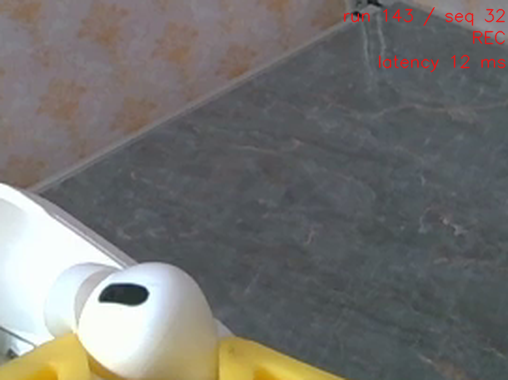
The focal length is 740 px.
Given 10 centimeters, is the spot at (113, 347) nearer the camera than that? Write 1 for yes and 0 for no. 1
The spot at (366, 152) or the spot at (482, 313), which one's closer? The spot at (482, 313).
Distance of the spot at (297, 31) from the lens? 90.3 centimeters.
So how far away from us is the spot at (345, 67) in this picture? 77.1 centimeters.
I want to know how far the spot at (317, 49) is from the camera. 81.0 centimeters.
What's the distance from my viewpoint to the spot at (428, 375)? 49.6 centimeters.
